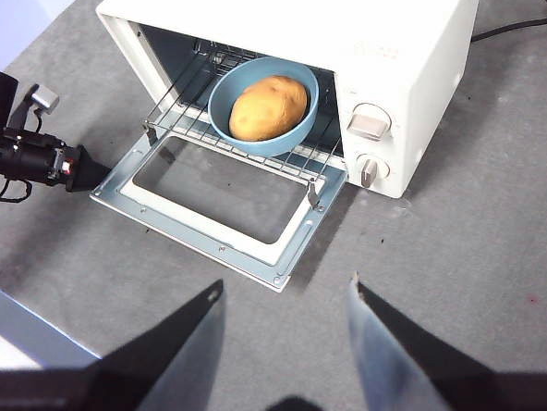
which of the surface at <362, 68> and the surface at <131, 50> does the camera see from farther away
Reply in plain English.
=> The surface at <131, 50> is more distant.
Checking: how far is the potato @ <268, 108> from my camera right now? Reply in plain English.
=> Roughly 42.4 cm.
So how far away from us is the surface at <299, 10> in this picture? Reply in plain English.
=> 39.1 cm.
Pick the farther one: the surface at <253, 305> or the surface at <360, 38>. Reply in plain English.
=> Looks like the surface at <253, 305>.
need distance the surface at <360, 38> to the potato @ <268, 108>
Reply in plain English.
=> Straight line: 11.4 cm.
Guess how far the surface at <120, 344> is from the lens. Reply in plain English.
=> About 48.6 cm.
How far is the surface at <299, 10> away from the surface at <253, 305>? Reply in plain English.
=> Somewhere around 31.1 cm.
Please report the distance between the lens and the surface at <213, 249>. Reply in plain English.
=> Somewhere near 47.5 cm.
